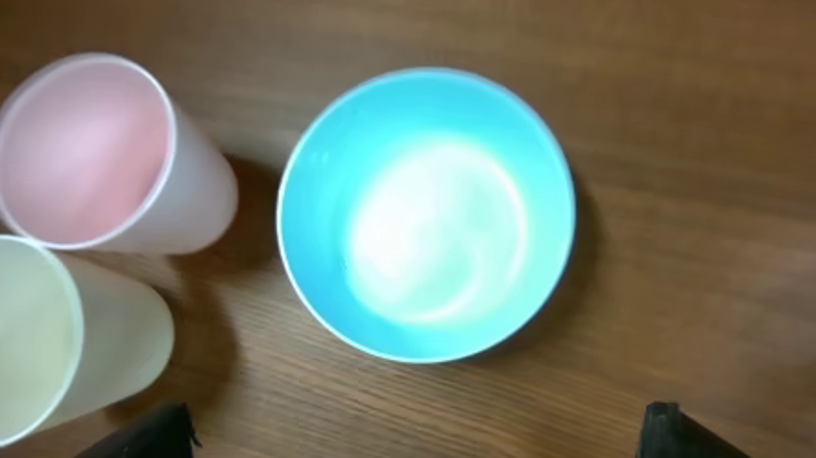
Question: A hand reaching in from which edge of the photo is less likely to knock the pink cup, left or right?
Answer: right

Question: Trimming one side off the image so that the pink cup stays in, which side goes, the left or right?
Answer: right

